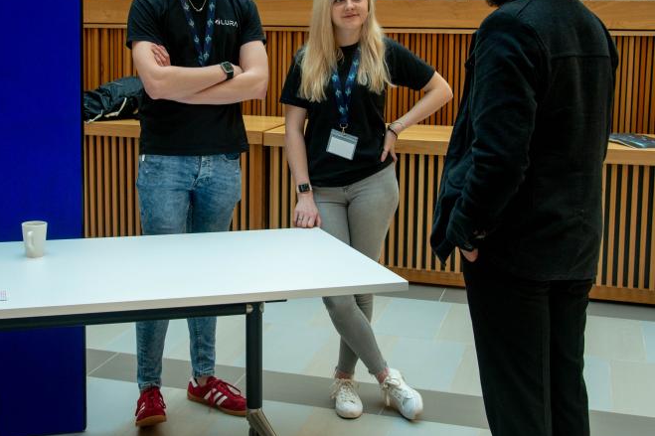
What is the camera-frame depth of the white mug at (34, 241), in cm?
253.9
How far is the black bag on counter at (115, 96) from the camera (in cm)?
528.5
